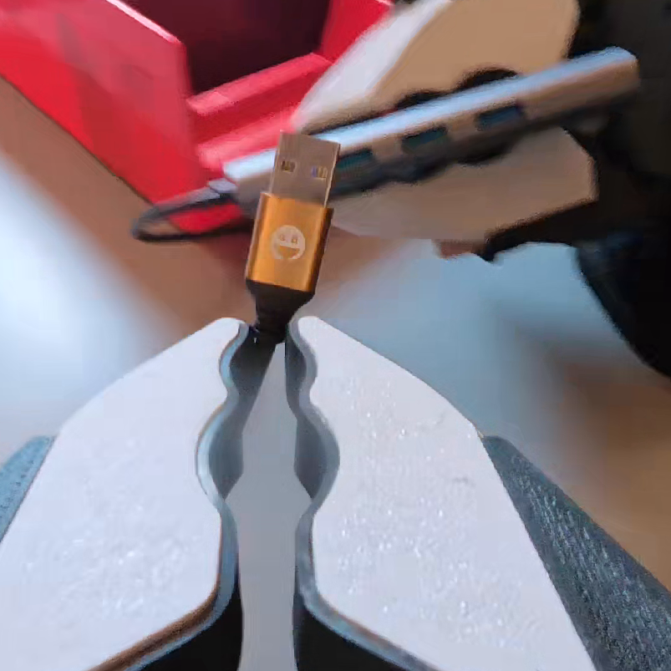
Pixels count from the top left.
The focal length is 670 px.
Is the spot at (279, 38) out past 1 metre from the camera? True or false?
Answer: false
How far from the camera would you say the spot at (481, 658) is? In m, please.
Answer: The camera is separated from the spot at (481, 658) by 0.066 metres.
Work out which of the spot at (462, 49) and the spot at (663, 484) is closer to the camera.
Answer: Out of the spot at (462, 49) and the spot at (663, 484), closest to the camera is the spot at (462, 49).
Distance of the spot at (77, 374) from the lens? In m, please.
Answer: Looking through the camera, the spot at (77, 374) is about 0.271 metres away.
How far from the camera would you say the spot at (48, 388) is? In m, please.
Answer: The distance from the camera to the spot at (48, 388) is 0.265 metres.
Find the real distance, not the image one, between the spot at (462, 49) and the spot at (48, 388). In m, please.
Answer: A straight line from the spot at (462, 49) to the spot at (48, 388) would be 0.195 metres long.
